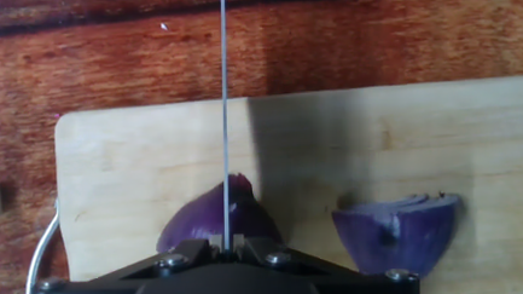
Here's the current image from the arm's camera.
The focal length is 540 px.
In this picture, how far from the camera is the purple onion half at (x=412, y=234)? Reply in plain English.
I'd estimate 30.2 centimeters.

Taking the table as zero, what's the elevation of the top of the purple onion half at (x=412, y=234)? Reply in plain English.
It reaches 4.9 centimeters.

